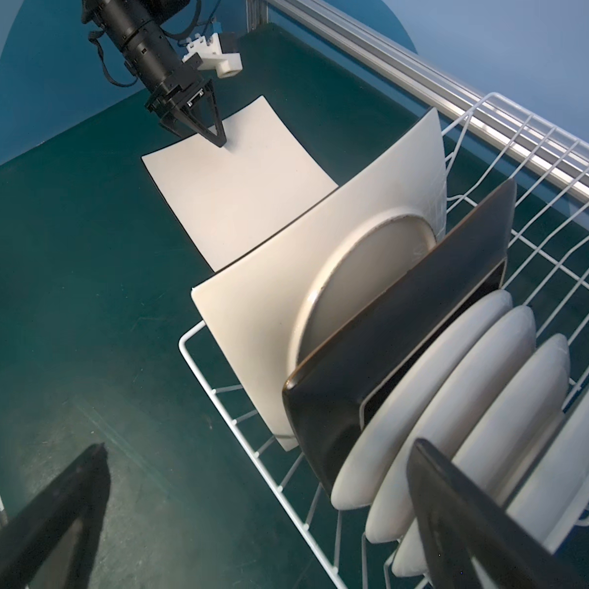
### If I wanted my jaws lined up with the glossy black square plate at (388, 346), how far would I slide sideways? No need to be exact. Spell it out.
Right: eight centimetres

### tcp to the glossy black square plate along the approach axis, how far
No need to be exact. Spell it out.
Eight centimetres

